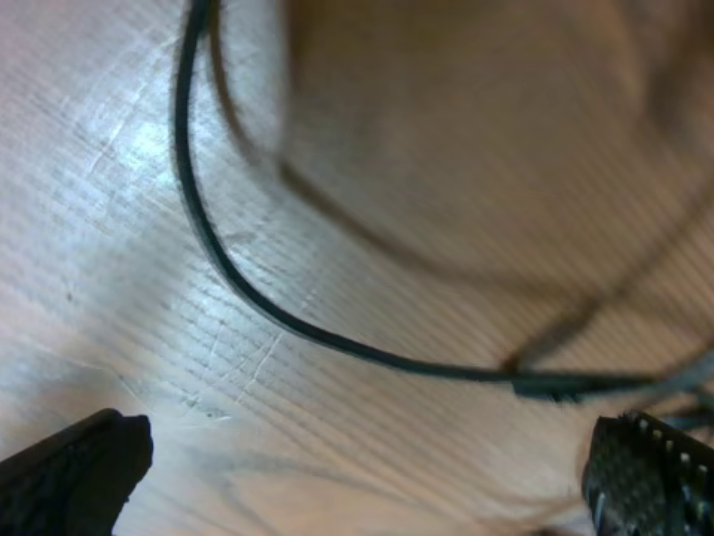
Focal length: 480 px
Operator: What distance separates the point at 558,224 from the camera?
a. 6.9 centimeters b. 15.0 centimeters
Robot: b
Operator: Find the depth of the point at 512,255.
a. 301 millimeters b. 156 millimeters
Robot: b
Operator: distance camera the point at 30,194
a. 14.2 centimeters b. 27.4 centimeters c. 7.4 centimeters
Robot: a
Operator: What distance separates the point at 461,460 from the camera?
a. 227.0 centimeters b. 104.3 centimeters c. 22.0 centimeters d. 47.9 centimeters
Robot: c
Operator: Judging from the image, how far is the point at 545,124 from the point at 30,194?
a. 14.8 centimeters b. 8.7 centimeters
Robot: a
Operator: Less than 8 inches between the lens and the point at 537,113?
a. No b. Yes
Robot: b
